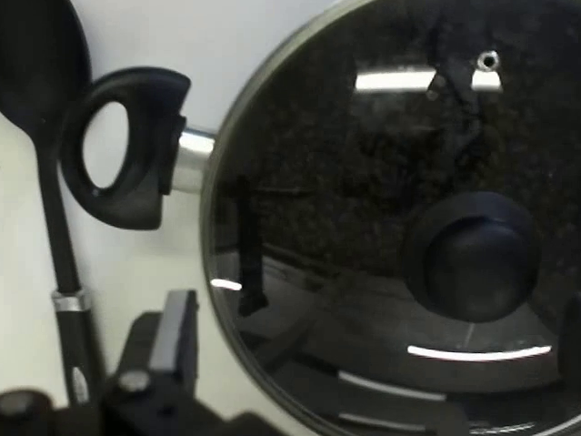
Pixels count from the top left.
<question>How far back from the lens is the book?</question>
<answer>I don't see a book.</answer>
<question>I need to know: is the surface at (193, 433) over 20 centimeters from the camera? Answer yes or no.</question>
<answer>no</answer>
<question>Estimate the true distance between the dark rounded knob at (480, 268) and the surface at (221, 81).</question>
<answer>21.2 centimeters</answer>
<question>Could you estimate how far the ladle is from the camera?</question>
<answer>38.6 centimeters</answer>
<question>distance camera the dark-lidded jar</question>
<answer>I'd need a view that shows the dark-lidded jar, and this one doesn't.</answer>
